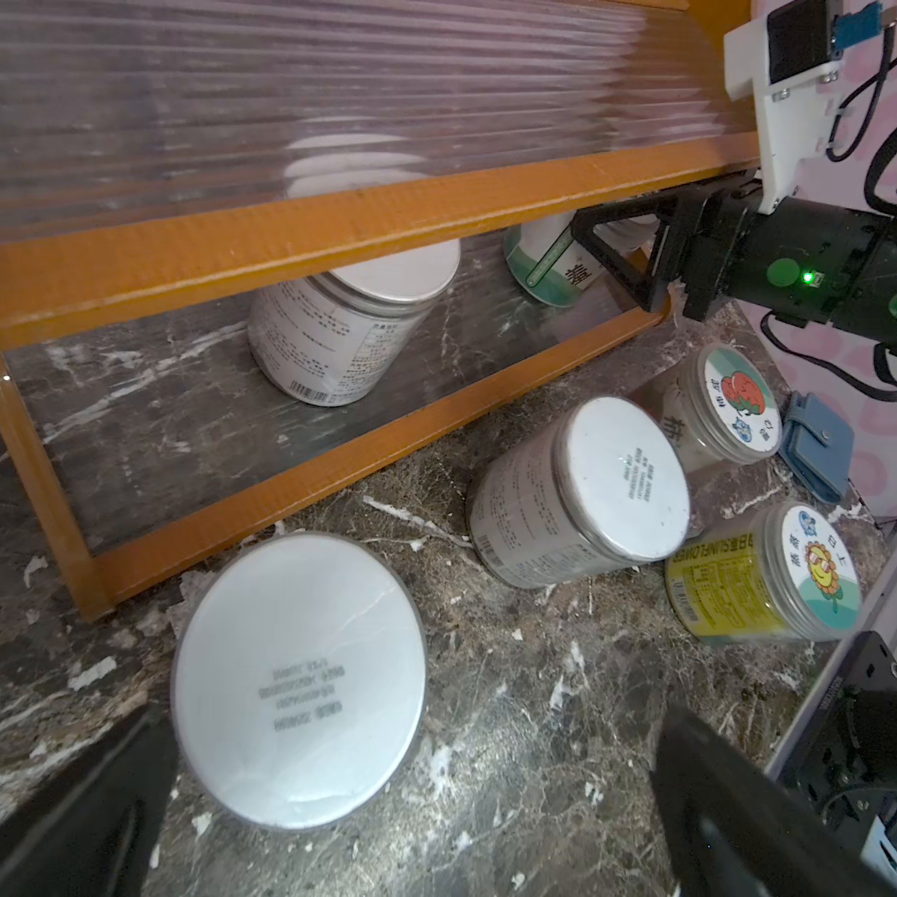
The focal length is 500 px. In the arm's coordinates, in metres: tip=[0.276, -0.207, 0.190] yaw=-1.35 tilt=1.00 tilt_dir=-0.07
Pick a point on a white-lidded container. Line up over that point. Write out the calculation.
White-lidded container: pixel (300, 664)
Going straight down, the gripper lands at: (311, 725)
Error right in the image ≈ -0.005 m
Error up in the image ≈ 0.017 m
Image right, in the arm's axes = (cos(yaw), sin(yaw)) = (cos(-1.35), sin(-1.35)) = (0.219, -0.976)
Image up, in the arm's axes = (-sin(yaw), cos(yaw)) = (0.976, 0.219)
Move = error right × image right + error up × image up = -0.005 × (0.219, -0.976) + 0.017 × (0.976, 0.219) = (0.015, 0.009) m
Target = tip + move = (0.276, -0.207) + (0.015, 0.009) = (0.291, -0.198) m
Length of the move = √(0.015² + 0.009²) = 0.017 m
Lined up to begin with (within 0.02 m)? 0.017 < 0.02, so yes
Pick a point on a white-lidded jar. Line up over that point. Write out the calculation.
White-lidded jar: pixel (578, 502)
Going straight down, the gripper lands at: (311, 725)
Error right in the image ≈ 0.124 m
Error up in the image ≈ 0.088 m
Image right, in the arm's axes = (cos(yaw), sin(yaw)) = (cos(-1.35), sin(-1.35)) = (0.219, -0.976)
Image up, in the arm's axes = (-sin(yaw), cos(yaw)) = (0.976, 0.219)
Move = error right × image right + error up × image up = 0.124 × (0.219, -0.976) + 0.088 × (0.976, 0.219) = (0.113, -0.102) m
Target = tip + move = (0.276, -0.207) + (0.113, -0.102) = (0.389, -0.309) m
Length of the move = √(0.113² + (-0.102)²) = 0.152 m
Lined up to begin with (within 0.02 m)? 0.152 ≥ 0.02, so no
